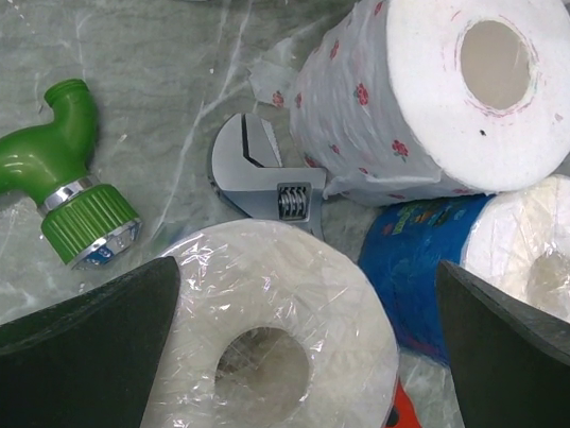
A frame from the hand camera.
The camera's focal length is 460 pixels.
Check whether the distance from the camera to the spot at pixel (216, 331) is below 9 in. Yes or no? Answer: Yes.
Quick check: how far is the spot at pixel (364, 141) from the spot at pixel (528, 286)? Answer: Close to 4.0 in.
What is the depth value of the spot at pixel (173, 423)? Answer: It's roughly 6.0 in from the lens.
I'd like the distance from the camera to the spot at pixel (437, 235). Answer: I'd say 8.6 in.
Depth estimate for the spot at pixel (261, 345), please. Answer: 6.5 in from the camera.
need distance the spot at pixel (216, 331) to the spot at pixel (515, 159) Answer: It comes to 5.6 in.
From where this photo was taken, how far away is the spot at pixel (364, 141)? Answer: The depth is 8.2 in.
